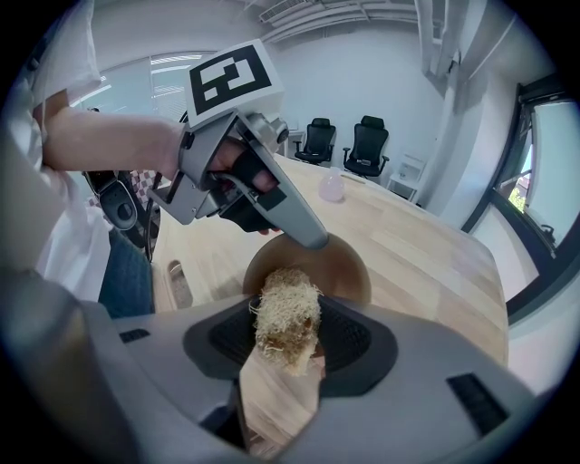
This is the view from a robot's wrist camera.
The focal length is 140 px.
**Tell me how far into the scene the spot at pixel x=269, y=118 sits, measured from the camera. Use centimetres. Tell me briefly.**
The depth is 10.4 cm.

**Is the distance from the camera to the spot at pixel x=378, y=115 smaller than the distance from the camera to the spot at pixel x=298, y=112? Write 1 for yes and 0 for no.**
1

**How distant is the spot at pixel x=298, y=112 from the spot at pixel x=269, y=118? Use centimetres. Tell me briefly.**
307.7 cm or so.

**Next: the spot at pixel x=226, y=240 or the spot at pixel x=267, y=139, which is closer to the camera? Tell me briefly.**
Closer: the spot at pixel x=267, y=139

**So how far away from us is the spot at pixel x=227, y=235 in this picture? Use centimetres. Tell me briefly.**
Its depth is about 28.4 cm.

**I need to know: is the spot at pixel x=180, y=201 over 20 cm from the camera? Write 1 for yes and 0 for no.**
0

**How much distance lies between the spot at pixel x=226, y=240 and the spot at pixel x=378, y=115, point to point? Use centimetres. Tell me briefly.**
The distance is about 253.0 cm.

